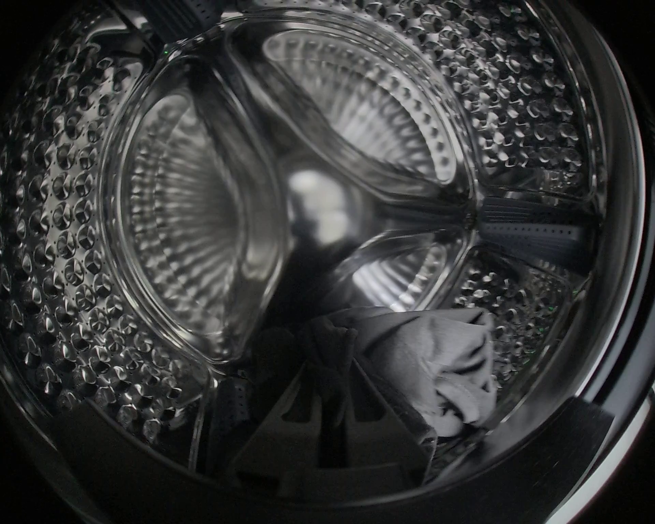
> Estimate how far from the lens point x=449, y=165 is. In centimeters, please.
20.6 centimeters
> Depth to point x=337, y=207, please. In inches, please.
6.0 inches
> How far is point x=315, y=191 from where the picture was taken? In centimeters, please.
14.3 centimeters
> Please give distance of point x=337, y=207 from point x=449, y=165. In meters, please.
0.202 meters
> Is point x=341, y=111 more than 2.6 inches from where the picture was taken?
yes
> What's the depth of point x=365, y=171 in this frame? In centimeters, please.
14.8 centimeters
